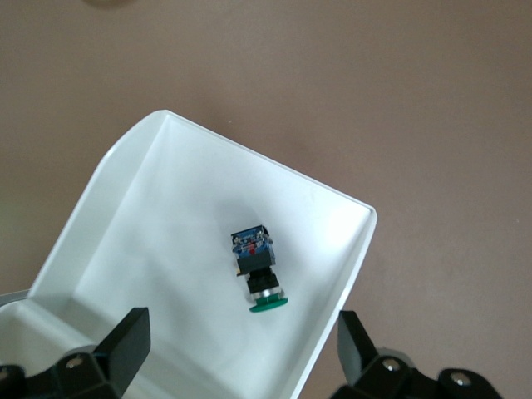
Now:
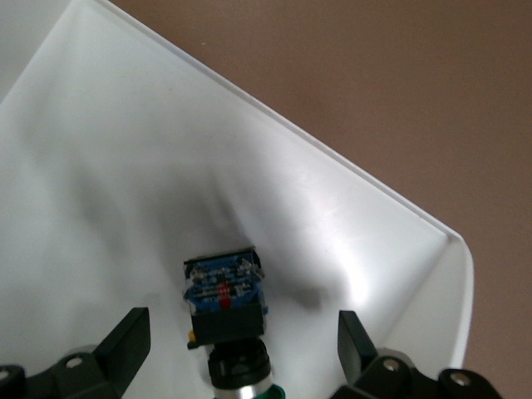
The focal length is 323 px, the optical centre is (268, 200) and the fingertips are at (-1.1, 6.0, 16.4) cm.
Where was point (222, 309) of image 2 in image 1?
[251, 254]
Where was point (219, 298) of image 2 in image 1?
[249, 249]
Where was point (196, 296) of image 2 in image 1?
[238, 250]
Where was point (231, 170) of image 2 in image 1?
[249, 190]
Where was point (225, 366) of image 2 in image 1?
[255, 281]
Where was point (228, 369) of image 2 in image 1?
[256, 282]
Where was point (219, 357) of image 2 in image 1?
[251, 278]
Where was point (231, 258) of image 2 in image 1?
[253, 230]
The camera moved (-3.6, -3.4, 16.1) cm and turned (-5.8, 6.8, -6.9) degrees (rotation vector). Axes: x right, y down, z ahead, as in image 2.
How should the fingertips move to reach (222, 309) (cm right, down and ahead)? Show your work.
Match in image 1: (251, 254)
Lens distortion: small
Corrected for the turn = (251, 254) rotated by (5.8, -6.8, 6.9) degrees = (208, 217)
Shift in y = 217 - 309 = -92 px
Pixels from centre = 217 - 200 = 17 px
Depth = (focal length * move down - pixels from centre * move ahead) / shift = (323 * (-3.4) - 17 * 16.1) / (-92) = (-1098.2 - 273.7) / (-92) = -1371.9 / (-92) = 14.9 cm
Right of the camera = (x - centre x) * depth / focal length = (222 - 268) * 14.9 / 323 = -2.1 cm
Down from the camera = (y - centre y) * depth / focal length = (309 - 200) * 14.9 / 323 = 5.0 cm
From the fingertips = (right, down, depth) - fingertips = (-2.1, 5.0, 14.9) - (-1.1, 6.0, 16.4) = (-1.0, -1.0, -1.5) cm
Between the fingers? maybe
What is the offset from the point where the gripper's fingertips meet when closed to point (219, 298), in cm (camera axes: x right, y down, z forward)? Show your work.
Match in image 1: (249, 249)
Lens distortion: small
Corrected for the turn = (249, 249) rotated by (5.8, -6.8, 6.9) degrees = (207, 212)
Shift in y = 212 - 298 = -86 px
Pixels from centre = 212 - 200 = 12 px
Depth = (focal length * move down - pixels from centre * move ahead) / shift = (323 * (-3.4) - 12 * 16.1) / (-86) = (-1098.2 - 193.2) / (-86) = -1291.4 / (-86) = 15.0 cm
Right of the camera = (x - centre x) * depth / focal length = (219 - 268) * 15.0 / 323 = -2.3 cm
Down from the camera = (y - centre y) * depth / focal length = (298 - 200) * 15.0 / 323 = 4.6 cm
From the fingertips = (right, down, depth) - fingertips = (-2.3, 4.6, 15.0) - (-1.1, 6.0, 16.4) = (-1.2, -1.4, -1.4) cm
Between the fingers? maybe
